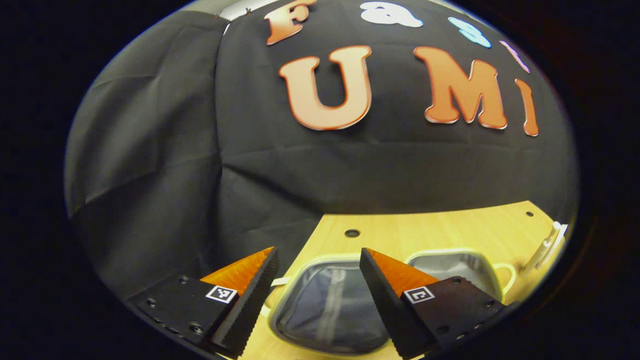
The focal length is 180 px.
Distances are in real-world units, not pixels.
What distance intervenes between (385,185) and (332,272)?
391 mm

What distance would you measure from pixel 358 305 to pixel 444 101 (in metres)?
0.684

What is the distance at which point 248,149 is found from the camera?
25.21 inches

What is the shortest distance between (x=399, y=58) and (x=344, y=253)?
72.9 centimetres

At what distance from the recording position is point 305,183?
26.01 inches

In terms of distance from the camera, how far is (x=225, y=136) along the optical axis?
24.87 inches

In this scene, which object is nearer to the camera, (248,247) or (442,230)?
(442,230)

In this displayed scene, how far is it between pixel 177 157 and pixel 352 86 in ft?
2.145

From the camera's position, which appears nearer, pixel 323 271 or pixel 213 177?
pixel 323 271

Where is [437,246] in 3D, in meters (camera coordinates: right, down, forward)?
(0.384, 0.247, 0.426)

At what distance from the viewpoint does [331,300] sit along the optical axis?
271 mm

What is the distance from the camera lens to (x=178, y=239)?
0.424 meters

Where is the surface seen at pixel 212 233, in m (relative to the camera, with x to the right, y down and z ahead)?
(-0.437, 0.247, 0.575)

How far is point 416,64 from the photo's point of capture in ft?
1.221

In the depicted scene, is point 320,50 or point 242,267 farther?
point 320,50

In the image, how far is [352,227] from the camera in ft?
2.034

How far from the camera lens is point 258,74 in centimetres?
50.4
